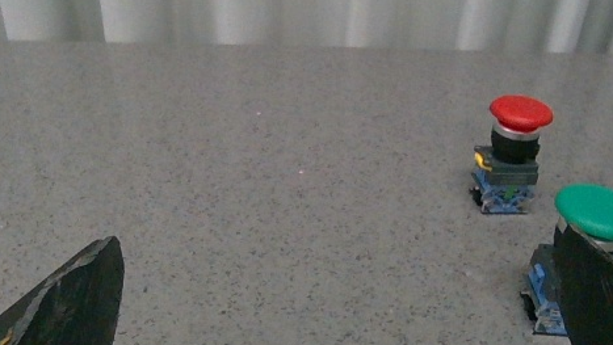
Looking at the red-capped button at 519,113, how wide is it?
~1.5 in

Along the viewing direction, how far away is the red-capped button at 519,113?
~13.0 in

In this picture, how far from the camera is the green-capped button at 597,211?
~9.5 in

